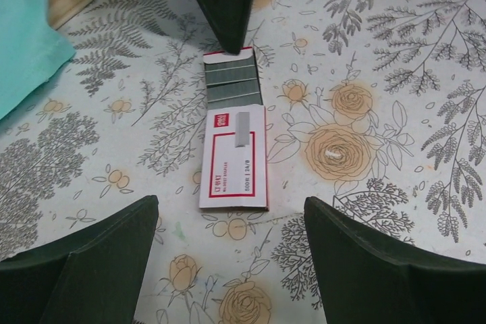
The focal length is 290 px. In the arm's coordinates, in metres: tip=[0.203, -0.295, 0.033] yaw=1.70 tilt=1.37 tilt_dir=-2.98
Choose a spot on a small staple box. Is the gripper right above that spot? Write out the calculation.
Small staple box: pixel (233, 171)
Spot straight below the gripper: (238, 216)
Error right in the image: about -0.001 m
Error up in the image: about 0.023 m
Image right, in the arm's axes = (cos(yaw), sin(yaw)) = (cos(1.70), sin(1.70)) = (-0.129, 0.992)
Image up, in the arm's axes = (-sin(yaw), cos(yaw)) = (-0.992, -0.129)
Move = error right * image right + error up * image up = -0.001 * (-0.129, 0.992) + 0.023 * (-0.992, -0.129) = (-0.023, -0.004) m
New position = tip + move = (0.203, -0.295) + (-0.023, -0.004) = (0.180, -0.299) m
Distance to move = sqrt((-0.023)^2 + (-0.004)^2) = 0.023 m
Lined up (within 0.02 m)? 0.023 >= 0.02, so no
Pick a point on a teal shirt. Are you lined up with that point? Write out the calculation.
Teal shirt: pixel (9, 52)
Spot straight below the gripper: (238, 216)
Error right in the image: about -0.174 m
Error up in the image: about 0.126 m
Image right, in the arm's axes = (cos(yaw), sin(yaw)) = (cos(1.70), sin(1.70)) = (-0.129, 0.992)
Image up, in the arm's axes = (-sin(yaw), cos(yaw)) = (-0.992, -0.129)
Move = error right * image right + error up * image up = -0.174 * (-0.129, 0.992) + 0.126 * (-0.992, -0.129) = (-0.103, -0.189) m
New position = tip + move = (0.203, -0.295) + (-0.103, -0.189) = (0.100, -0.484) m
Distance to move = sqrt((-0.103)^2 + (-0.189)^2) = 0.215 m
Lined up (within 0.02 m)? 0.215 >= 0.02, so no
